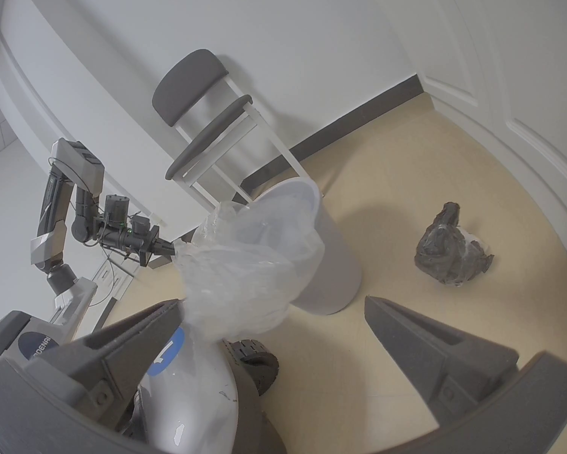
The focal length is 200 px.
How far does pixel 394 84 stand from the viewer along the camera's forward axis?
67.3cm

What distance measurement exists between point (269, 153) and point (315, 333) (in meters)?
0.93

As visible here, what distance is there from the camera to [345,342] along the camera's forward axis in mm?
358

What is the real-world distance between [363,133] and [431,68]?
0.42 meters

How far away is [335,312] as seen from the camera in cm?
40.9

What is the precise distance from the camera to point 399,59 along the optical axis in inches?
23.13

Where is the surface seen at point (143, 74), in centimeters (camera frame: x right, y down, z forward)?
(-81.8, -86.7, 76.8)

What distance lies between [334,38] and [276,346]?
3.596ft

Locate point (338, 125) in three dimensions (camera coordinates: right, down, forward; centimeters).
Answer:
(27.5, -49.2, 87.0)

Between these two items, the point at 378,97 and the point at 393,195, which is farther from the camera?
the point at 378,97

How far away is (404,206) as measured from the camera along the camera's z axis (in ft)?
1.50

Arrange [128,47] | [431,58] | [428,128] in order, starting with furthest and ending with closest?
[128,47] → [428,128] → [431,58]

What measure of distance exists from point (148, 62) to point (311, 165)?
1.10 metres

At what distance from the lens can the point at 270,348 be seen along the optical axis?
0.45m

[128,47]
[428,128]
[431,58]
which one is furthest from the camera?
[128,47]

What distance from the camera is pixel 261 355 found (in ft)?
1.19

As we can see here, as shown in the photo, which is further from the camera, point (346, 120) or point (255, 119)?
point (346, 120)

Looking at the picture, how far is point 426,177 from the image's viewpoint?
45.3cm

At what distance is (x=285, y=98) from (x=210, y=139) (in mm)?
497

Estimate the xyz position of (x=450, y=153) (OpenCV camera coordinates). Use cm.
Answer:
(47.5, -19.0, 43.1)

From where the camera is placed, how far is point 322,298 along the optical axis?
14.28 inches

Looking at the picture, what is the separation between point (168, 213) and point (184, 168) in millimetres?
767
